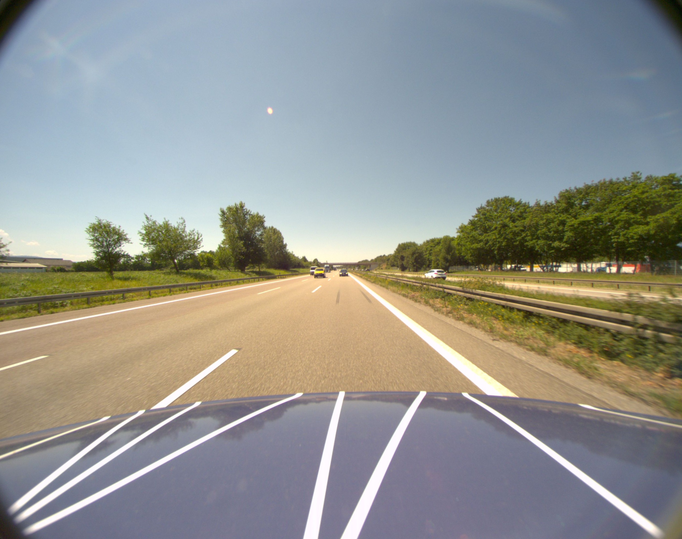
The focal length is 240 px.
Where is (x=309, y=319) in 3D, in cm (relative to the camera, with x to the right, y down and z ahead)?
(-112, 159, 802)

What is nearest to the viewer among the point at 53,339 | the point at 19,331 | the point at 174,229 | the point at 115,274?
the point at 53,339

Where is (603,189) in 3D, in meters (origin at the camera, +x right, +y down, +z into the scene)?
(38.26, -12.16, 35.09)

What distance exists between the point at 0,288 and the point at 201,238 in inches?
747

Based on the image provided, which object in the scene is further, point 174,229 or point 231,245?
point 231,245

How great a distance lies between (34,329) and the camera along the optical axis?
7.96 m

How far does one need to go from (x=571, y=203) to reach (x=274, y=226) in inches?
2867

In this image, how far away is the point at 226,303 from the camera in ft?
42.2

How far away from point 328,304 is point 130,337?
7.06m

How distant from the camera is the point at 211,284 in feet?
77.4

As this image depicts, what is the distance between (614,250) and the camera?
1453 inches

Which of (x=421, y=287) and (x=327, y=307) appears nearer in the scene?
(x=327, y=307)

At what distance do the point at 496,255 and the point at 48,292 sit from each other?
73.4 metres

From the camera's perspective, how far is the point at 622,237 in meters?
30.3

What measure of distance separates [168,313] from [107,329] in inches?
103

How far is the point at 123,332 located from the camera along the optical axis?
23.4ft

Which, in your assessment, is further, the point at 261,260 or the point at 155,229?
the point at 261,260

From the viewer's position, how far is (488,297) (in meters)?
6.92

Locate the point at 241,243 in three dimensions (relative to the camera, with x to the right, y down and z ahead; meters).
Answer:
(-19.25, -5.50, 45.90)

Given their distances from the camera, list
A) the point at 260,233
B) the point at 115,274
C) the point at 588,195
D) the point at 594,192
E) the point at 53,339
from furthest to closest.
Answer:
the point at 260,233 → the point at 588,195 → the point at 594,192 → the point at 115,274 → the point at 53,339

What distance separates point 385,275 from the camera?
24630mm

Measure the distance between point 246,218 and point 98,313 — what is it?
1739 inches

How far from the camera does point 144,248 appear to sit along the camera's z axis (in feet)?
89.6
